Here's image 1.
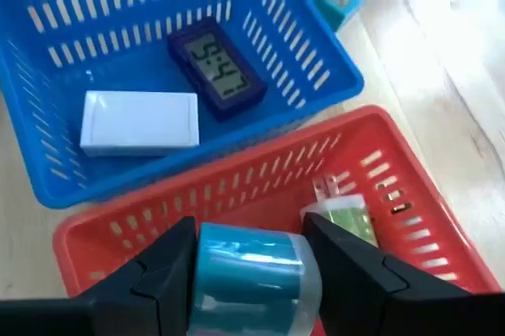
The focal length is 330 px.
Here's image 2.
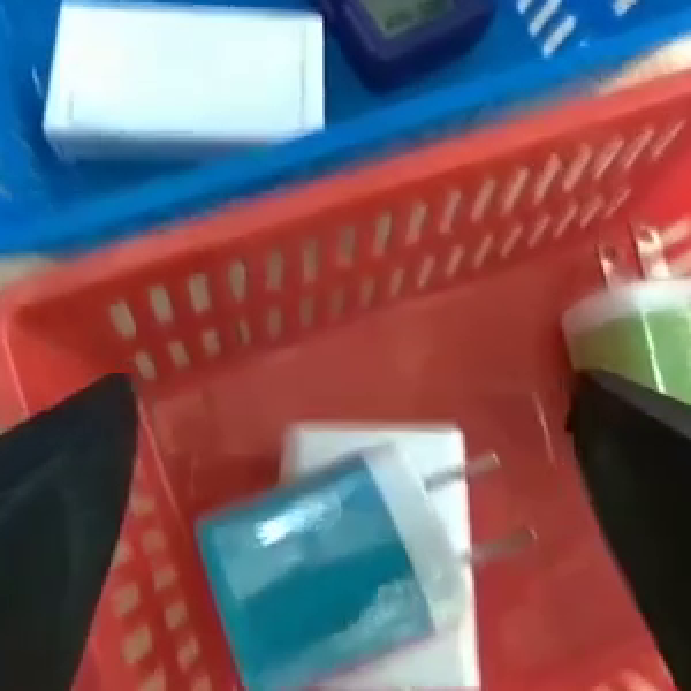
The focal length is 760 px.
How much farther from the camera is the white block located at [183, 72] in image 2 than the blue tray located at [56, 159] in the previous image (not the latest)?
2.8 cm.

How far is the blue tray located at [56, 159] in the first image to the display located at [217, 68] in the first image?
10.7 cm.

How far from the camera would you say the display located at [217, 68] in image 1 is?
20.0 cm.

